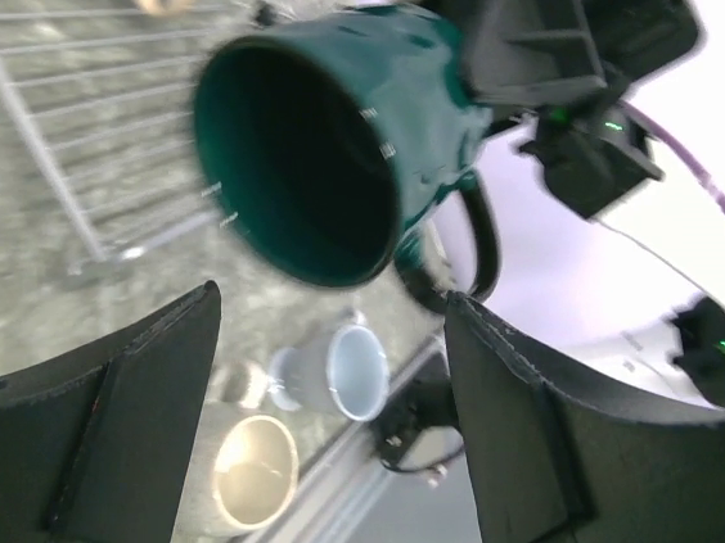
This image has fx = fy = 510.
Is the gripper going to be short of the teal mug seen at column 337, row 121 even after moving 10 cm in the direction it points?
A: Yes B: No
B
